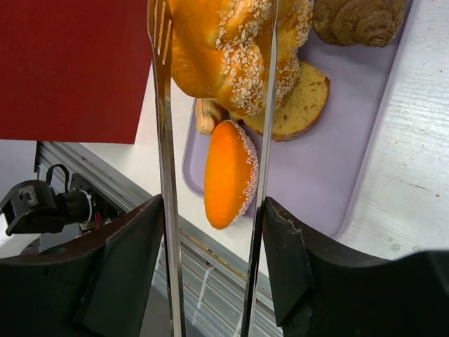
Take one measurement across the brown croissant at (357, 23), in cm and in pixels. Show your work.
True size ≈ 6.7 cm
Endpoints: (312, 23), (402, 23)
Apparent size = 402 − 312 = 90 px
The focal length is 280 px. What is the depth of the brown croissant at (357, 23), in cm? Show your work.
Distance = focal length × true size ÷ apparent size = 280 × 6.7 ÷ 90 = 20.8 cm
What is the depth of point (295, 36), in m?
0.225
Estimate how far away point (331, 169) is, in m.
0.267
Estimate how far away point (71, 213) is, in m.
0.500
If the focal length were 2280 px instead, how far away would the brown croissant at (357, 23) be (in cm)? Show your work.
Distance = focal length × true size ÷ apparent size = 2280 × 6.7 ÷ 90 = 169.7 cm
